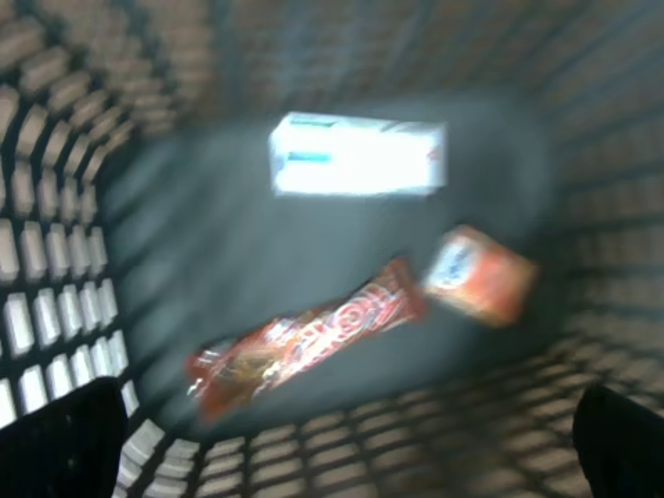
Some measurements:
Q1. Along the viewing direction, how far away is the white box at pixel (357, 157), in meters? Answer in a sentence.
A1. The white box at pixel (357, 157) has a depth from the camera of 0.351 m.

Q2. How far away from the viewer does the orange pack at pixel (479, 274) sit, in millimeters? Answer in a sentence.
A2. In this image, the depth of the orange pack at pixel (479, 274) is roughly 352 mm.

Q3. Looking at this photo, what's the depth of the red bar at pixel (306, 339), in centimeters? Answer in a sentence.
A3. The range from the camera to the red bar at pixel (306, 339) is 33.4 cm.

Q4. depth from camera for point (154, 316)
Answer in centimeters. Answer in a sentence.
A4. Seen from the camera, point (154, 316) lies at a depth of 33.7 cm.

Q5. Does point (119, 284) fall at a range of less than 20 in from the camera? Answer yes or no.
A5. Yes.

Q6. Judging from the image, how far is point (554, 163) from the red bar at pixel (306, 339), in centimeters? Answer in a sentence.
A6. The distance from point (554, 163) to the red bar at pixel (306, 339) is 25.4 cm.

